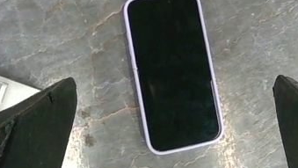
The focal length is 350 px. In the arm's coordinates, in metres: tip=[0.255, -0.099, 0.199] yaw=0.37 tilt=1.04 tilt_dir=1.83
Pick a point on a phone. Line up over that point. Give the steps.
Phone: at (172, 69)
Going straight down, the gripper lands at: (143, 88)
Gap right in the image ≈ 0.027 m
Gap up in the image ≈ 0.017 m
Image right, in the arm's axes = (cos(yaw), sin(yaw)) = (cos(0.37), sin(0.37)) = (0.932, 0.362)
Image up, in the arm's axes = (-sin(yaw), cos(yaw)) = (-0.362, 0.932)
Move = gap right × image right + gap up × image up = 0.027 × (0.932, 0.362) + 0.017 × (-0.362, 0.932) = (0.019, 0.026) m
Target = tip + move = (0.255, -0.099) + (0.019, 0.026) = (0.274, -0.073) m
Distance to move = √(0.019² + 0.026²) = 0.032 m
Lined up before moving (within 0.02 m)? 0.032 ≥ 0.02, so no
